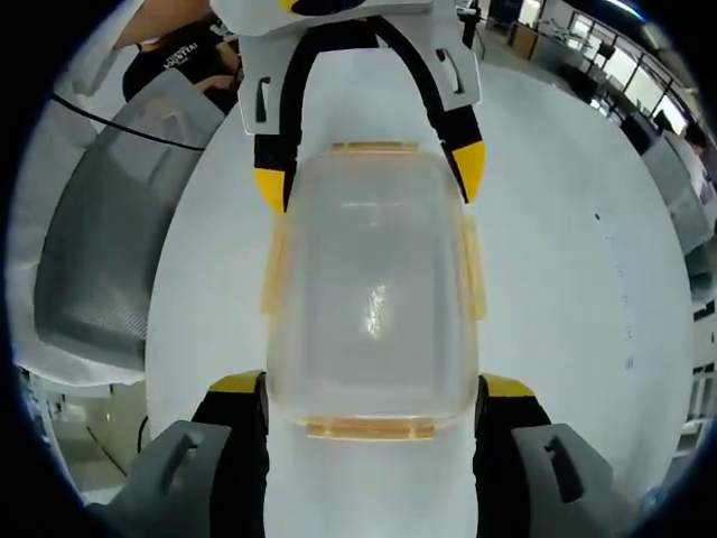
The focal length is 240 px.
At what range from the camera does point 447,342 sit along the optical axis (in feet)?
0.50

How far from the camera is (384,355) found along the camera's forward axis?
154 millimetres

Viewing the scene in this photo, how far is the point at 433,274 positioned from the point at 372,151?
0.358 ft

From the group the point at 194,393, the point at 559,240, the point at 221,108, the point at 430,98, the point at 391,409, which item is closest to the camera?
the point at 430,98

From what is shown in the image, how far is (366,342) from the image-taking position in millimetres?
157

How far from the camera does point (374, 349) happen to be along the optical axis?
15.5 centimetres

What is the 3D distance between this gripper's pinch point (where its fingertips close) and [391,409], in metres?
0.04

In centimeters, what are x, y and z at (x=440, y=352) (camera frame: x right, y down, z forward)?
(5.0, 5.4, 15.0)

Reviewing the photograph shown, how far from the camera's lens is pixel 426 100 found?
3.77 inches

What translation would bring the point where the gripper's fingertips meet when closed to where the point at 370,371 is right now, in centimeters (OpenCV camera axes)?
(-1.0, 1.0, 2.3)

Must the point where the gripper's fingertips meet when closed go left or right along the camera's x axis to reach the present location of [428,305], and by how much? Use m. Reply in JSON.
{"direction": "right", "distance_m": 0.031}

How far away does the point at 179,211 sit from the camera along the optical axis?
232 millimetres

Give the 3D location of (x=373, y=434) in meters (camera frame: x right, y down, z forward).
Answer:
(0.003, 0.093, 0.115)

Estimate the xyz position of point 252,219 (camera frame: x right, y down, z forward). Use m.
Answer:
(-0.117, -0.055, 0.217)

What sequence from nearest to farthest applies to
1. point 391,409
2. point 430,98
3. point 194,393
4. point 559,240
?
1. point 430,98
2. point 391,409
3. point 194,393
4. point 559,240

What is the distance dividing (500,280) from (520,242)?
2.03 inches

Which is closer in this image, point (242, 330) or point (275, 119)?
point (275, 119)

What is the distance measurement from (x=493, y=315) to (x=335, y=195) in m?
0.17

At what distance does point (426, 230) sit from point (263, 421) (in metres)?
0.17

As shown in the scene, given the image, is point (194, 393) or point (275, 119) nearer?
point (275, 119)

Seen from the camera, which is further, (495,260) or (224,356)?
(495,260)

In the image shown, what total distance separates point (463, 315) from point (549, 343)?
0.11m

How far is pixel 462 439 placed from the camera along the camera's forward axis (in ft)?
0.48

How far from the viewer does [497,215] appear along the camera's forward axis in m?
0.21

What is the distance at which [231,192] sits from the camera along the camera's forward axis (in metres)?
0.23

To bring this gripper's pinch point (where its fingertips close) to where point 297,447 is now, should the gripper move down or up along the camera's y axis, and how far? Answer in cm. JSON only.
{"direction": "down", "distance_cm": 8.5}

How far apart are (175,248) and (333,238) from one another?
205 millimetres
